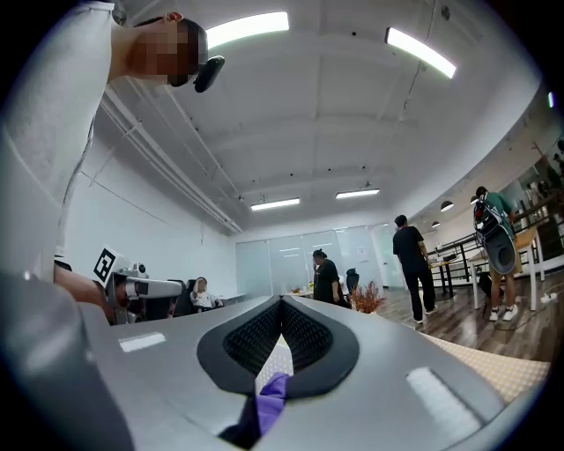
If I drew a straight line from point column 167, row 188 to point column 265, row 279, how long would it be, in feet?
11.1

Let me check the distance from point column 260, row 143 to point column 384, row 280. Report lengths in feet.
17.6

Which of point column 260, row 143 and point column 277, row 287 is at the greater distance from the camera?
point column 277, row 287

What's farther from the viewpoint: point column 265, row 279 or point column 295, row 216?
point column 295, row 216

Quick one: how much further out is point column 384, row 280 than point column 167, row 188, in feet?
4.8

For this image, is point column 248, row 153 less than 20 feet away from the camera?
Yes

